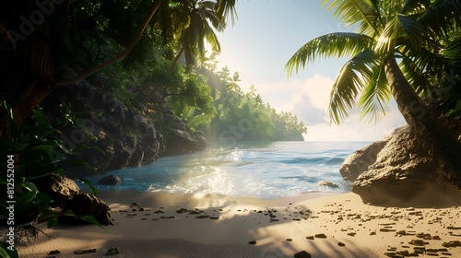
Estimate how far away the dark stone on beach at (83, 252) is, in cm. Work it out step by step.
Edges: (73, 252), (96, 250)
Real span: about 27.4 cm
Span in pixels = sqrt((96 - 73)^2 + (252 - 250)^2) = 23 px
Focal length: about 250 px
Distance from the camera = focal length * real span / span in pixels = 250 * 27.4 / 23 = 297.8 cm
